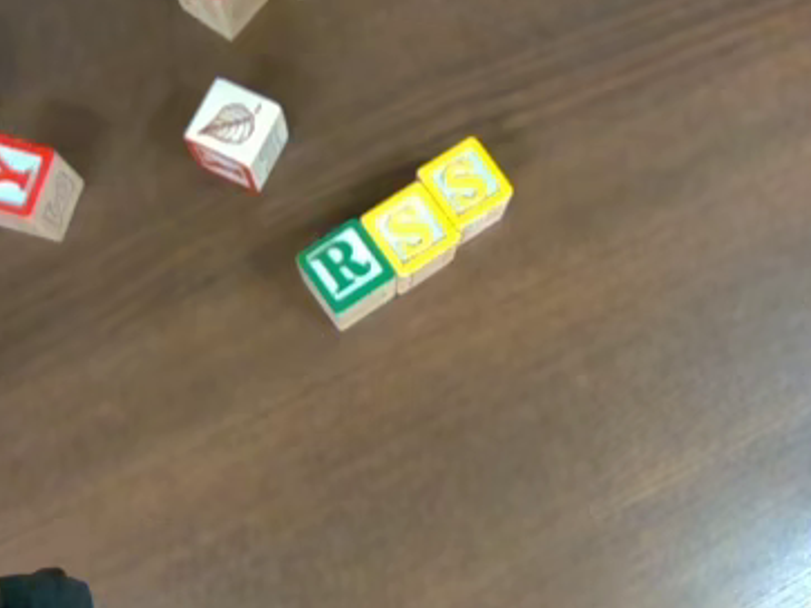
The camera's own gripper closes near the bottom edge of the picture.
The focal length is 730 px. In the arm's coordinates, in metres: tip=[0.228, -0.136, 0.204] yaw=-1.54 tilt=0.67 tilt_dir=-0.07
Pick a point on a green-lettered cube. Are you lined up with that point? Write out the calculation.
Green-lettered cube: pixel (349, 278)
Going straight down, the gripper lands at: (405, 536)
Offset right in the picture: about -0.025 m
Offset up in the picture: about 0.102 m
Picture right, in the arm's axes = (cos(yaw), sin(yaw)) = (cos(-1.54), sin(-1.54)) = (0.031, -1.000)
Picture up, in the arm's axes = (-sin(yaw), cos(yaw)) = (1.000, 0.031)
Move = offset right * picture right + offset up * picture up = -0.025 * (0.031, -1.000) + 0.102 * (1.000, 0.031) = (0.101, 0.028) m
Target = tip + move = (0.228, -0.136) + (0.101, 0.028) = (0.329, -0.108) m
Length of the move = sqrt(0.101^2 + 0.028^2) = 0.105 m
Lined up (within 0.02 m)? 0.105 >= 0.02, so no
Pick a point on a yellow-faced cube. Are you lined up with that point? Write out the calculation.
Yellow-faced cube: pixel (463, 179)
Going straight down, the gripper lands at: (405, 536)
Offset right in the picture: about 0.020 m
Offset up in the picture: about 0.145 m
Picture right, in the arm's axes = (cos(yaw), sin(yaw)) = (cos(-1.54), sin(-1.54)) = (0.031, -1.000)
Picture up, in the arm's axes = (-sin(yaw), cos(yaw)) = (1.000, 0.031)
Move = offset right * picture right + offset up * picture up = 0.020 * (0.031, -1.000) + 0.145 * (1.000, 0.031) = (0.146, -0.016) m
Target = tip + move = (0.228, -0.136) + (0.146, -0.016) = (0.374, -0.152) m
Length of the move = sqrt(0.146^2 + (-0.016)^2) = 0.147 m
Lined up (within 0.02 m)? 0.147 >= 0.02, so no
